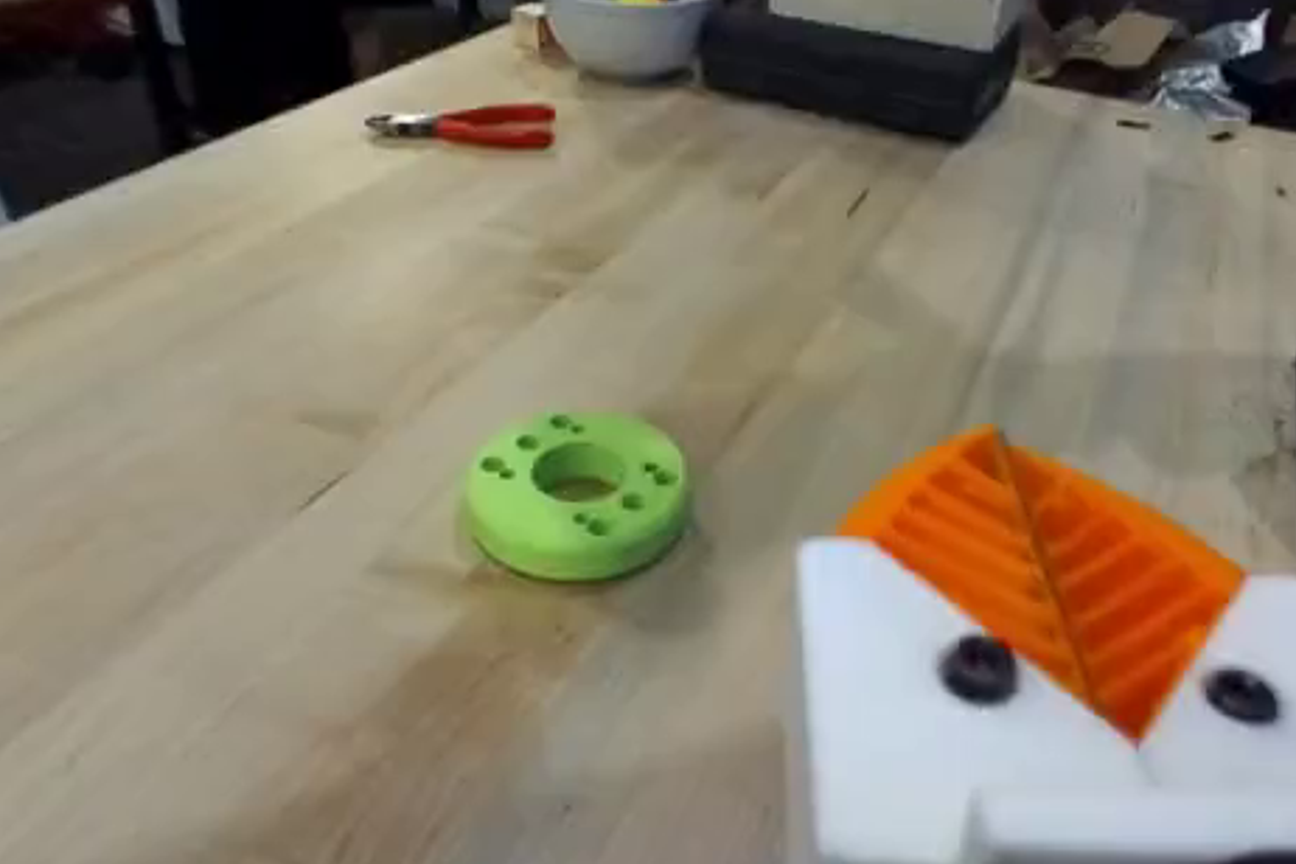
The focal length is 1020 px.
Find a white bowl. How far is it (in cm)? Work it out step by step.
Location: (624, 12)
Edges: (546, 14), (703, 22)
Apparent size = √((703 − 546)² + (22 − 14)²) = 157 px
Physical size ≈ 12.6 cm
Depth = focal length × physical size ÷ apparent size = 1020 × 12.6 ÷ 157 = 81.9 cm
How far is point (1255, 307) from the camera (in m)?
0.609
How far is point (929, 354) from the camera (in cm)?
54.1
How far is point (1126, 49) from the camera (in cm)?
144.2
